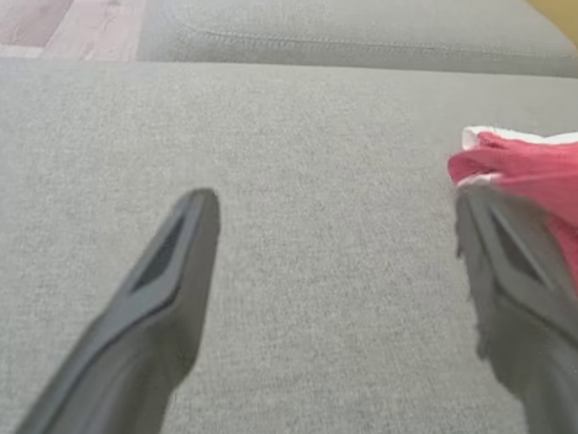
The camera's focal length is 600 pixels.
**At what distance from the camera does point <535, 101> appear? Tell me briefly.**
About 47.1 centimeters.

**depth check: point <86, 79> vs point <192, 149>, which is farther
Answer in a sentence.**
Point <86, 79> is more distant.

**Work out whether point <323, 418> or point <269, 298> is the more distant one. Answer in a sentence.**
Point <269, 298> is further away.

**Depth-wise, how much farther is point <146, 207> than point <461, 345>? Answer in a sentence.**
Point <146, 207> is 5.0 centimeters farther back.

